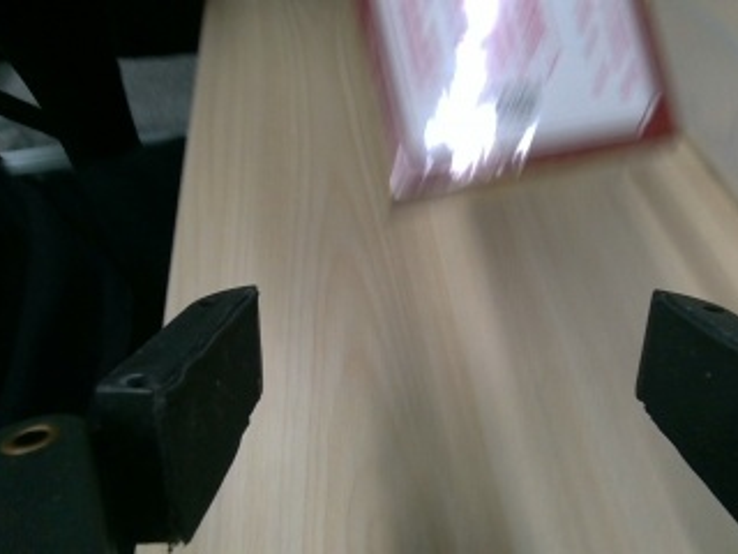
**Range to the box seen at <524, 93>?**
The box seen at <524, 93> sits about 14.1 cm away.

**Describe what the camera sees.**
Two black gripper fingers reach in from the lower left and right over a light surface with a visible grain. Near the top is a blurry, shiny red and white item that looks like a package, with a bright glare on it. The area to the left is mostly dark.

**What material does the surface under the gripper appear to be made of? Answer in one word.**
Wood

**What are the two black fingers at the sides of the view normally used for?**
They are used to grip and hold objects so they can be picked up and moved.

